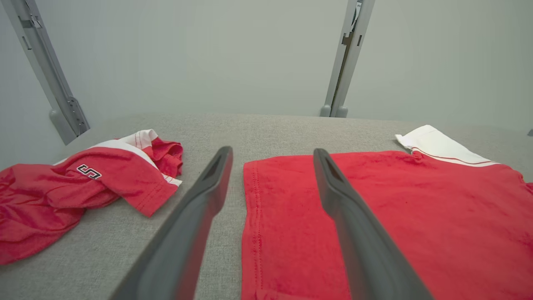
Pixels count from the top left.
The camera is 20 cm above the table.
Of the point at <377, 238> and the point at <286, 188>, the point at <377, 238> is higher.
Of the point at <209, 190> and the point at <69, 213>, the point at <69, 213> is lower.
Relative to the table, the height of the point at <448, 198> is 0 cm.
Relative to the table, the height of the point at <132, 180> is 3 cm.
